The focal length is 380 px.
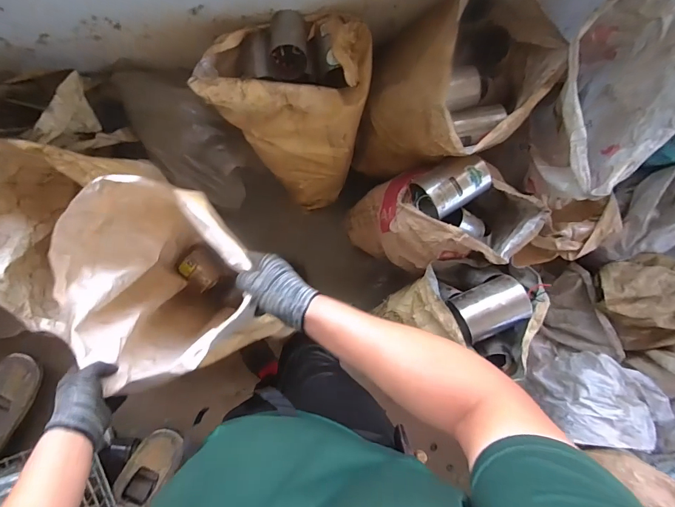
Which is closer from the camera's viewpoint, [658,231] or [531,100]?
[531,100]

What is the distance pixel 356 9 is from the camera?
0.930 meters

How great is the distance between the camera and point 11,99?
948 millimetres

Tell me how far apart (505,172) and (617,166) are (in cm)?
63.0

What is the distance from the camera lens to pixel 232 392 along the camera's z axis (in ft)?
4.141

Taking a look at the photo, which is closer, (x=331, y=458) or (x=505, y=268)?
(x=331, y=458)

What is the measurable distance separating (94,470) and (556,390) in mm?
1565

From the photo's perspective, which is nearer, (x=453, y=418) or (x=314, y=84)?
(x=453, y=418)

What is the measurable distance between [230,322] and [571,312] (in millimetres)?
1397

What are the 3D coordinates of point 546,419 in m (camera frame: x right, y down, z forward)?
(0.207, 0.166, 0.385)

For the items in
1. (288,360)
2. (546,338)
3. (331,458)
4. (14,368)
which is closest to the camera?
(331,458)

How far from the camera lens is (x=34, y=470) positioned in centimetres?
42.1

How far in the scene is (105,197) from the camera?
0.620 meters

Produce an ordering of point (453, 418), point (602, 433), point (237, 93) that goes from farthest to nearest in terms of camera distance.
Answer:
point (602, 433) > point (237, 93) > point (453, 418)

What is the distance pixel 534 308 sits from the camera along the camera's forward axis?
0.952 metres

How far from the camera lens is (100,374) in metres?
0.542

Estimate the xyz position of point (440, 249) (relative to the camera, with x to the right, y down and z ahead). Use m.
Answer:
(0.268, -0.009, 1.001)

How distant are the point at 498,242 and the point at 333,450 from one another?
0.955 m

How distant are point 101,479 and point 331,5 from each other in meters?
1.515

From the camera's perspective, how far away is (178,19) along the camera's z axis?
908mm

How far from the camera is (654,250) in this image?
1.560m

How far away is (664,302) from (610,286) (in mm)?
201

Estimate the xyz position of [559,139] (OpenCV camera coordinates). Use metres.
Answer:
(0.597, -0.305, 1.054)
